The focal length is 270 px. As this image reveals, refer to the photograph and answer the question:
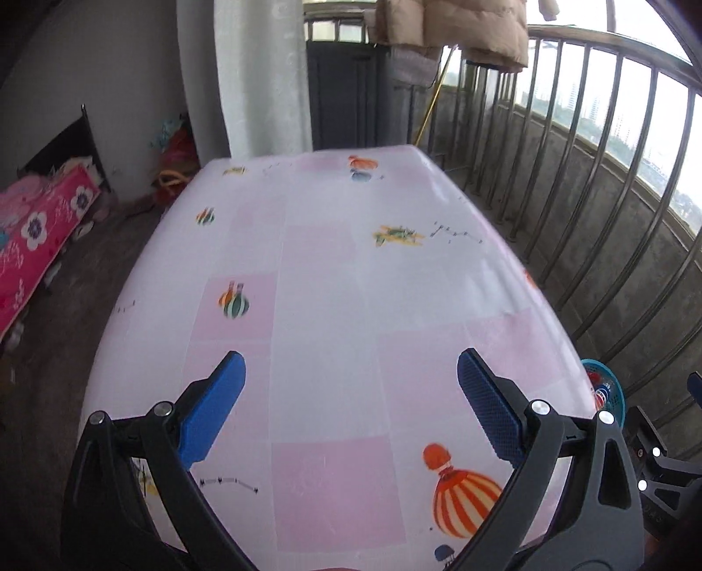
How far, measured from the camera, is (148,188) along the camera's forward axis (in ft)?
4.799

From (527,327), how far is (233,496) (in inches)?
12.76

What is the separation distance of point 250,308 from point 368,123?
0.965 m

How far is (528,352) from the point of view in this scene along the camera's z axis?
0.226 m

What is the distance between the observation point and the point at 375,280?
30.1 centimetres

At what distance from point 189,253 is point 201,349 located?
0.171 m

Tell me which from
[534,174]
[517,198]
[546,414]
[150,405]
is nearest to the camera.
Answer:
[546,414]

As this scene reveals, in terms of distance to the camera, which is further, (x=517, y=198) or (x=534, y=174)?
(x=517, y=198)

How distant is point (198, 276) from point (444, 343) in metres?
0.300

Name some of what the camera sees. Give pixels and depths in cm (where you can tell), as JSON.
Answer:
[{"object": "pink floral cover", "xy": [39, 232]}, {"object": "pink balloon-print tablecloth", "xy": [329, 286], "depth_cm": 29.6}]

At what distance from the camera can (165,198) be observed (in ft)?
3.576

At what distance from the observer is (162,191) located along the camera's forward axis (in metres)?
1.055

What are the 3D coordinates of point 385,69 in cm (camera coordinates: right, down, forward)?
(12.6, -80.0, 79.0)

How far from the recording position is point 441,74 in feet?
3.544

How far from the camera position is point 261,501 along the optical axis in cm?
14.2

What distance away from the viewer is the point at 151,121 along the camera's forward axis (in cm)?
112.5

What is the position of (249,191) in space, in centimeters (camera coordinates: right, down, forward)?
(-19.1, -16.5, 45.9)

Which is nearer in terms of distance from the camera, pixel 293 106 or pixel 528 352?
pixel 528 352
